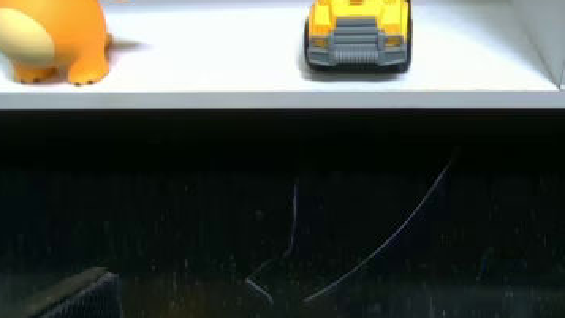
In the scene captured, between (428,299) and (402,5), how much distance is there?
0.166 meters

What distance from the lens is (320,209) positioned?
1.148ft

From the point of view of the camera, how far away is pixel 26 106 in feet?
1.113

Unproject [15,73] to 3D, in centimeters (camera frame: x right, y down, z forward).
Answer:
(-17.5, -5.7, 35.8)

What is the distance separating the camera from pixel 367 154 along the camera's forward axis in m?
0.398

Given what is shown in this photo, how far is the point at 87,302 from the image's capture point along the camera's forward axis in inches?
3.68

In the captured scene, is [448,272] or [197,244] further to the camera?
[197,244]

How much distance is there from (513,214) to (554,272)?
5.3 cm

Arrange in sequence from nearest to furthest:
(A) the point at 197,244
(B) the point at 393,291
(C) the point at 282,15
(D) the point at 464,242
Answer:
(B) the point at 393,291
(D) the point at 464,242
(A) the point at 197,244
(C) the point at 282,15

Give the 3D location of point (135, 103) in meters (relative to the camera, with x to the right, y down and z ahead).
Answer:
(-0.088, -0.034, 0.321)

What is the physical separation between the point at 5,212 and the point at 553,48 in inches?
15.14

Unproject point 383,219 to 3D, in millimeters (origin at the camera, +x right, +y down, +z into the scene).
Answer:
(68, 40, 334)

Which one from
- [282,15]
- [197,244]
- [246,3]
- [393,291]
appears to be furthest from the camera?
[246,3]

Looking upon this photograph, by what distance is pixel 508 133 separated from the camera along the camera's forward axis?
1.304 feet

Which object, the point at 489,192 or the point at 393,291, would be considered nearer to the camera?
the point at 393,291

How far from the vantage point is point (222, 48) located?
14.04 inches

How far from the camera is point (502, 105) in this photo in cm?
27.8

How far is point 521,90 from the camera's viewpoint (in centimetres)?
27.1

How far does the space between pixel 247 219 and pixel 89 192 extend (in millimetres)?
130

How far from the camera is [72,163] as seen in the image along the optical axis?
17.16 inches

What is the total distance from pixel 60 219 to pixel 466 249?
27.6cm

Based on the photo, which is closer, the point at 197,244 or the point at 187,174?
the point at 197,244

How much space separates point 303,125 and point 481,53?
17.4 centimetres
